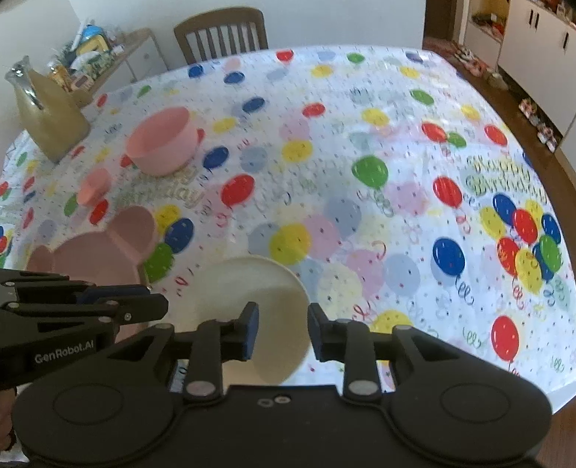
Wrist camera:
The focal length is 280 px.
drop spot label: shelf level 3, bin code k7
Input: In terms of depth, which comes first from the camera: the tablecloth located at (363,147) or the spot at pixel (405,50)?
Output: The tablecloth located at (363,147), it seems.
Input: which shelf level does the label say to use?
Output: the label says shelf level 3.
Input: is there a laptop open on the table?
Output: no, there isn't
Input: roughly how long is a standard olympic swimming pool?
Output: an olympic swimming pool is 50 metres long.
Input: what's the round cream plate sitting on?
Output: the polka dot tablecloth
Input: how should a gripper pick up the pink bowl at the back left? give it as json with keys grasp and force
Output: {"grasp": "pinch the rim from above", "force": "gentle"}
